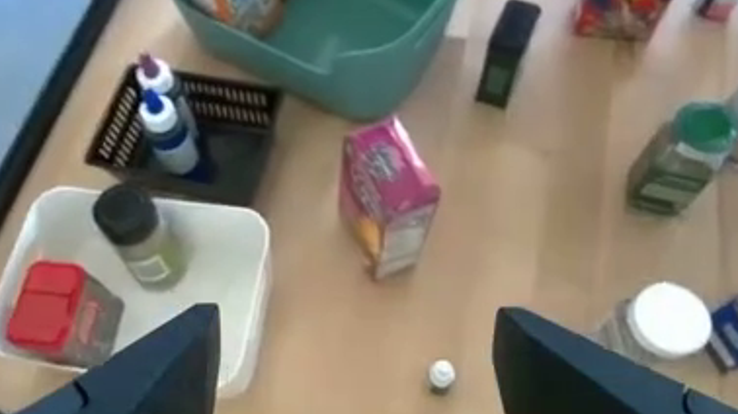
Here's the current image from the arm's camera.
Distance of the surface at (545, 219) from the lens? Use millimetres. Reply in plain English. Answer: Looking through the camera, the surface at (545, 219) is about 564 mm away.
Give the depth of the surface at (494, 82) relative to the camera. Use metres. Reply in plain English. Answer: From the lens, the surface at (494, 82) is about 0.592 m away.
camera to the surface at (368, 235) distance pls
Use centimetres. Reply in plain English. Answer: Relative to the camera, the surface at (368, 235) sits at a depth of 49.2 cm.
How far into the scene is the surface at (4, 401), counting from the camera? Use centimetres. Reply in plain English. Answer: The distance from the camera to the surface at (4, 401) is 48.0 cm.
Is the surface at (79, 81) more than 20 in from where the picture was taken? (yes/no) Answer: Yes
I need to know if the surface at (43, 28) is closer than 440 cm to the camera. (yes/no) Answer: Yes
